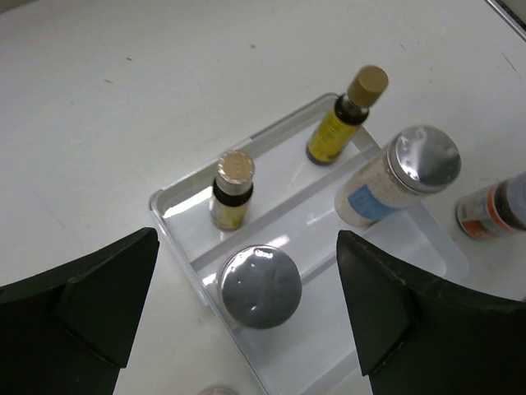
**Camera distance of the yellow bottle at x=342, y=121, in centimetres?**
It's about 32.0cm away.

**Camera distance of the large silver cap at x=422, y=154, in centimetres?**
It's about 26.2cm away.

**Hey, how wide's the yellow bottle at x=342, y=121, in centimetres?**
Looks like 3.2cm.

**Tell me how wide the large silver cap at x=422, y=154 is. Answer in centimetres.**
Probably around 5.6cm.

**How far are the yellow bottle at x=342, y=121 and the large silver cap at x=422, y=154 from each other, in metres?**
It comes to 0.087m.

